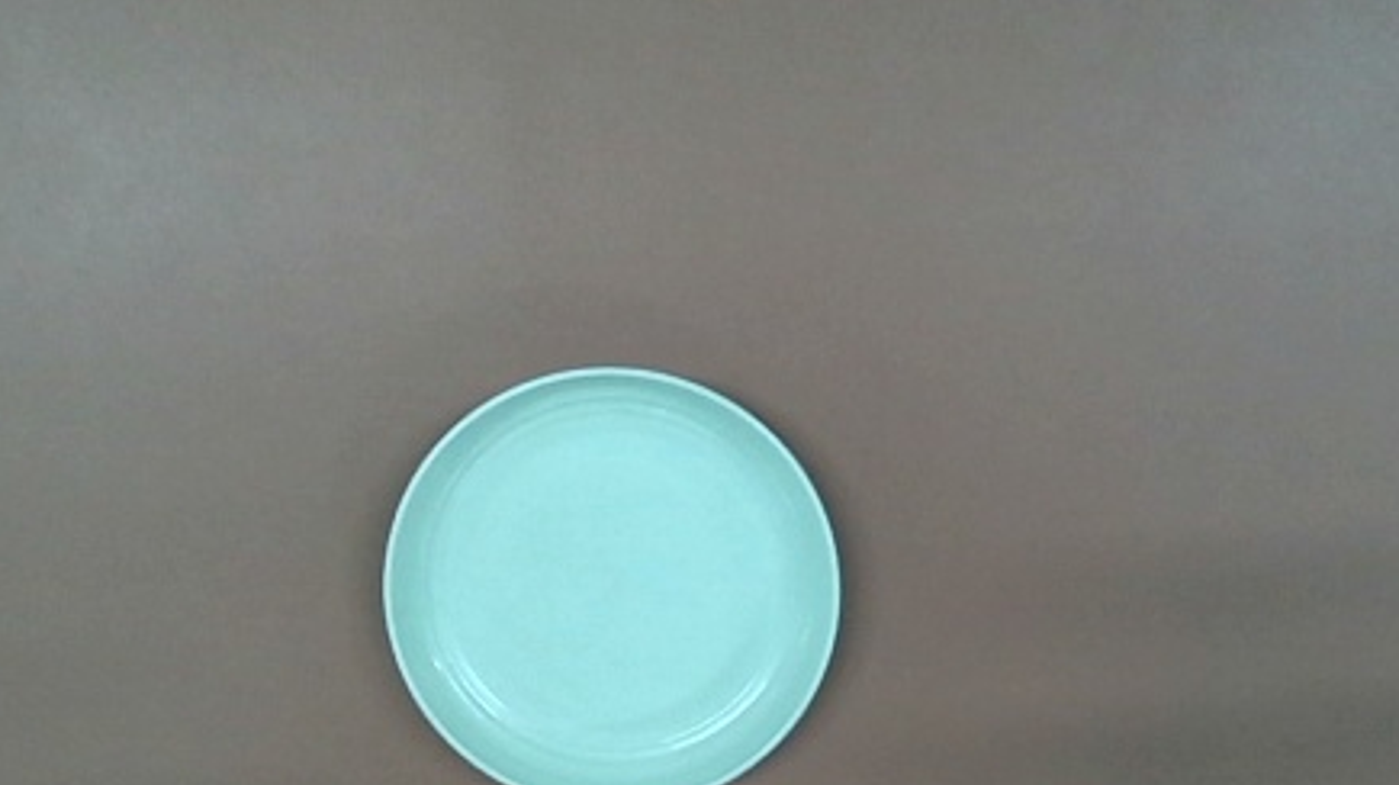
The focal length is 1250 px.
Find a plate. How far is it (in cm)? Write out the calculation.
Location: (609, 561)
Endpoints: (384, 588), (837, 588)
Size in pixels = 837 − 384 = 453 px
Physical size ≈ 19.9 cm
Distance from the camera = focal length × physical size ÷ size in pixels = 1250 × 19.9 ÷ 453 = 54.9 cm
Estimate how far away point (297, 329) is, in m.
0.546
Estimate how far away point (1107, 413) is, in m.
0.550
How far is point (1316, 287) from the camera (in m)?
0.537
